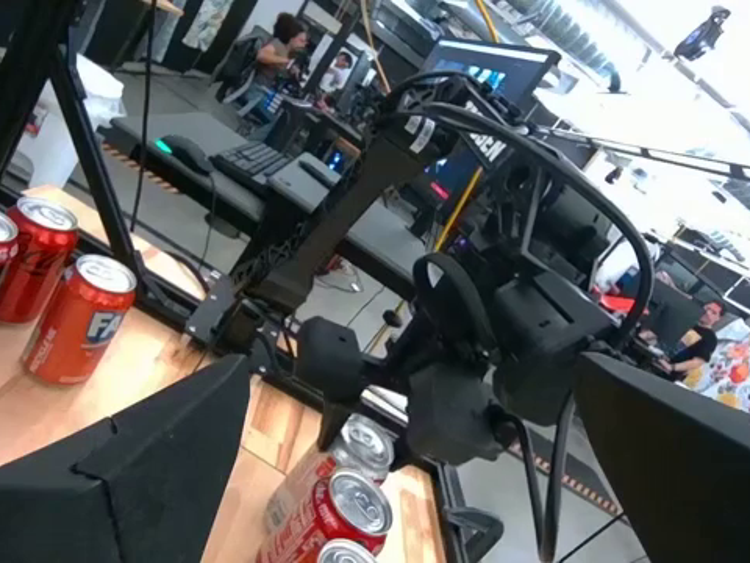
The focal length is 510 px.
From the image, estimate how long the red can seen at (94,294) really is. Give it in inches. 5 in
What depth does the camera see the red can seen at (94,294) at? Give it in inches. 18 in
